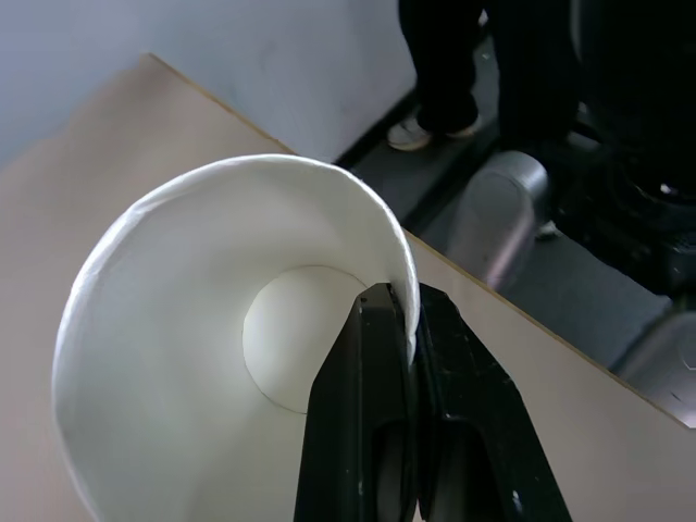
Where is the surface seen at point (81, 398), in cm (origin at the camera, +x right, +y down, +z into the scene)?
(-4.9, 2.5, 7.8)

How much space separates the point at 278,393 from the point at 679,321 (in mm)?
412

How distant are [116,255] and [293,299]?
0.07m

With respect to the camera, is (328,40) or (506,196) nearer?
(506,196)

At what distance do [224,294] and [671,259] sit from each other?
40.8 cm

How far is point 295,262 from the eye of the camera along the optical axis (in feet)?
0.45

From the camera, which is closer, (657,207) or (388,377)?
(388,377)

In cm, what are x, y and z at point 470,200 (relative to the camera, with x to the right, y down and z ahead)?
(13.1, -6.7, 45.8)

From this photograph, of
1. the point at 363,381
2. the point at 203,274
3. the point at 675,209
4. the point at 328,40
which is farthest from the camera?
the point at 328,40

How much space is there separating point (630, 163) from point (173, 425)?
0.39 meters

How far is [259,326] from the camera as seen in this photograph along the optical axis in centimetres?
13.9

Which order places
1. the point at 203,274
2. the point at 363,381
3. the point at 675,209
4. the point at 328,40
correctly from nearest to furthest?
the point at 363,381 < the point at 203,274 < the point at 675,209 < the point at 328,40

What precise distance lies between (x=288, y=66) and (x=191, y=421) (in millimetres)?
875

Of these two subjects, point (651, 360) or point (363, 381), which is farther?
point (651, 360)

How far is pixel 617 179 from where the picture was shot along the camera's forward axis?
37.7 cm

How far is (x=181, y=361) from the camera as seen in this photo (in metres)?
0.11

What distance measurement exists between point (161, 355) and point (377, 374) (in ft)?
0.22

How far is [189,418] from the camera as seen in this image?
10.7 centimetres

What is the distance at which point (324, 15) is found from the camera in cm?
84.7

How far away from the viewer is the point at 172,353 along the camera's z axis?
0.11 metres

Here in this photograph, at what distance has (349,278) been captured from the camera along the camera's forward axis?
0.444ft

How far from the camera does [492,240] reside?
453mm

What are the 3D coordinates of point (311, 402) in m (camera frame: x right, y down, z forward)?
(-0.005, 0.021, 0.063)
